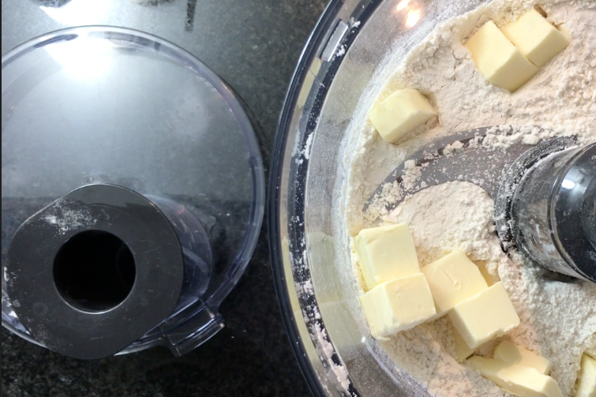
### To grasp the round lid opening, what opening width is needed?
Approx. 1.4 inches.

### Depth of the round lid opening from the viewer?
Approx. 10.1 inches.

### Between the metal blade at 451,166 and the round lid opening at 95,271, how far is it?
Approx. 6.2 inches.

